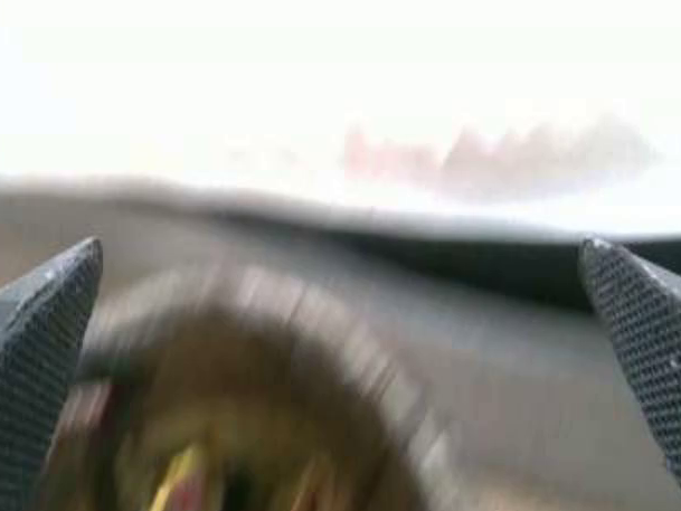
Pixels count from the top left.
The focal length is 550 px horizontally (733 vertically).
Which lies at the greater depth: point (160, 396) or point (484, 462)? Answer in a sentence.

Of point (160, 396) and point (484, 462), the camera is farther from point (484, 462).

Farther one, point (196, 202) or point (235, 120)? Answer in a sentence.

From the camera's viewpoint, the farther of point (196, 202) and point (235, 120) is point (196, 202).

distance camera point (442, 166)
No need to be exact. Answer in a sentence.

The distance from the camera to point (442, 166) is 481 mm.

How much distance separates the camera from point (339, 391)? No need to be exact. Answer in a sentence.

In camera coordinates, point (339, 391) has a depth of 362 mm.

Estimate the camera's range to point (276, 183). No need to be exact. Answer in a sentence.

From the viewpoint of this photo, point (276, 183) is 571 mm away.

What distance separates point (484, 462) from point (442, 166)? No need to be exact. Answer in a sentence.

A straight line from point (484, 462) to point (442, 166) would be 264 mm long.

